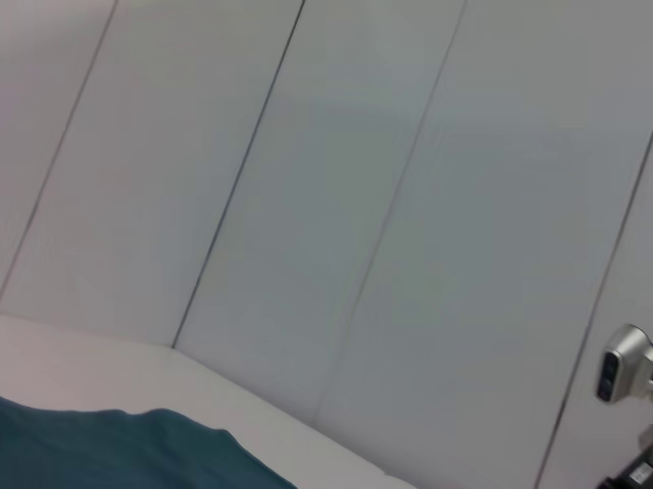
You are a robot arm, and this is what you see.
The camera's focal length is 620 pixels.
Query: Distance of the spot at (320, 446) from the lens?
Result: 98.0 centimetres.
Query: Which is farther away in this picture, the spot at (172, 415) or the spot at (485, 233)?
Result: The spot at (485, 233).
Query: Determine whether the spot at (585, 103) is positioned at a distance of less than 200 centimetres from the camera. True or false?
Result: True.
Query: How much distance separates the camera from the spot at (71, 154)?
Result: 106.7 centimetres.
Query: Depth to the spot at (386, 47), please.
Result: 124.1 centimetres.
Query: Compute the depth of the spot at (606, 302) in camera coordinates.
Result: 90.1 centimetres.
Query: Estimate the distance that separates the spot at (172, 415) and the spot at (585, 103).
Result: 78.3 centimetres.
